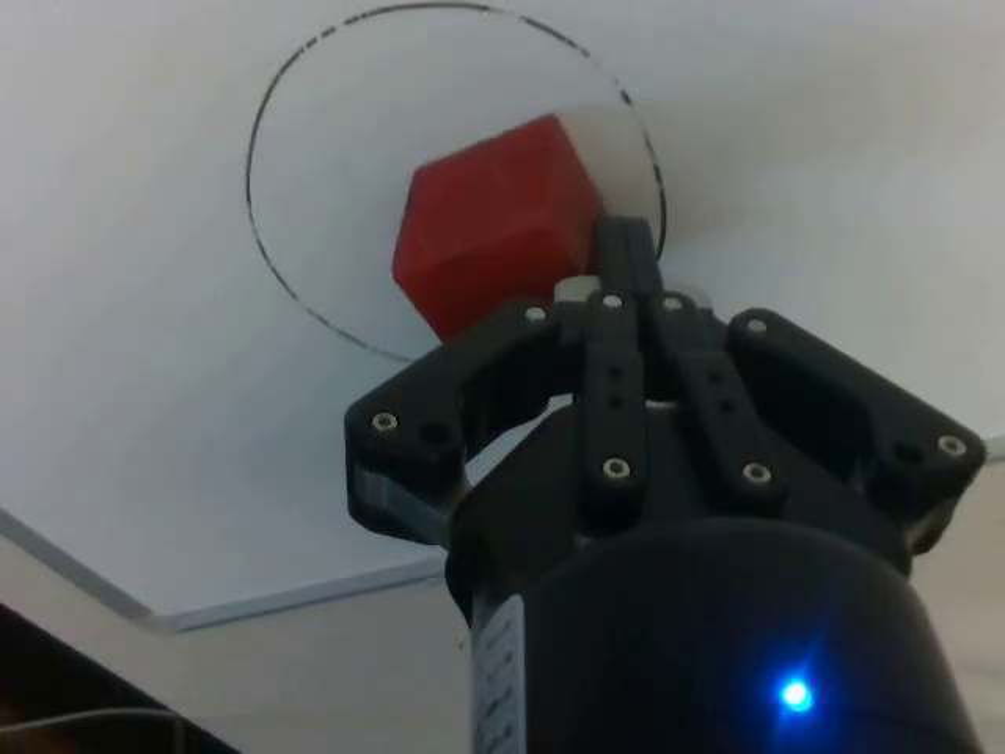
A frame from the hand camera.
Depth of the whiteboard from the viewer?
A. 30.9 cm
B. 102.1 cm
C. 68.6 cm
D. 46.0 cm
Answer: A.
